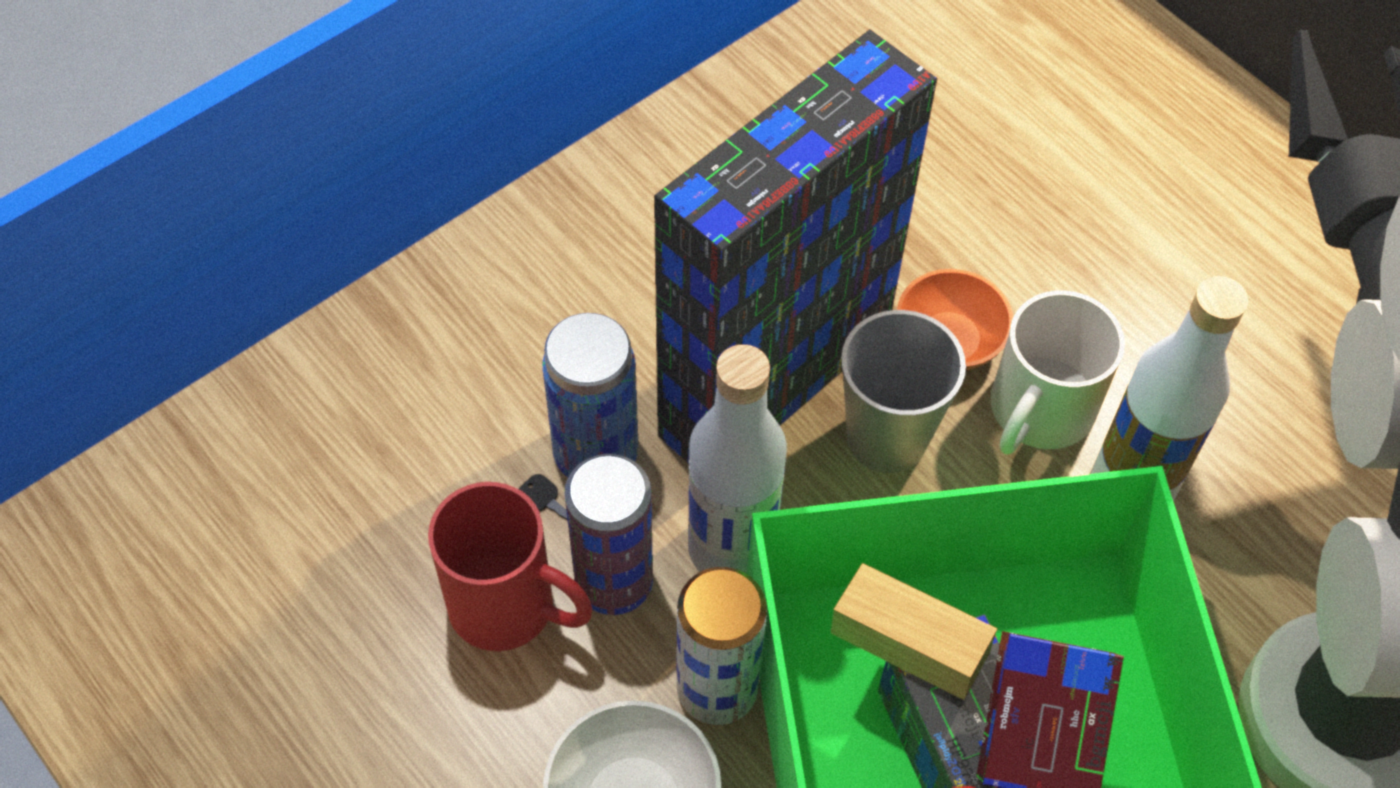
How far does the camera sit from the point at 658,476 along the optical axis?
121.9 cm

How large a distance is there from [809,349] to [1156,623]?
0.29 metres

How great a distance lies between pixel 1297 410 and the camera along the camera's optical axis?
1253 millimetres

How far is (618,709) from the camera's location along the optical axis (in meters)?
1.09

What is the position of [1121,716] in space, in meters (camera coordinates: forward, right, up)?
(1.129, 0.273, -0.209)

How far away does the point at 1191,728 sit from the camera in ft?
3.54

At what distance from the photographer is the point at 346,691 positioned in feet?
3.72

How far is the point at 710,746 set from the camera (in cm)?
107.9

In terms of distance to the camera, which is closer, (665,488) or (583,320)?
(583,320)

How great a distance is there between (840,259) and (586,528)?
0.24 meters

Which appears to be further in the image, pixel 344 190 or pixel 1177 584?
pixel 344 190

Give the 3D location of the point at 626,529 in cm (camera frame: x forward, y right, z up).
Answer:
(105.6, -4.5, -8.2)

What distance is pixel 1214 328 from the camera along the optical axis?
3.365 ft

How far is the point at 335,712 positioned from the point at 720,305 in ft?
1.22

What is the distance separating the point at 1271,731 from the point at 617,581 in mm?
422

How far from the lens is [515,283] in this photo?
4.269ft
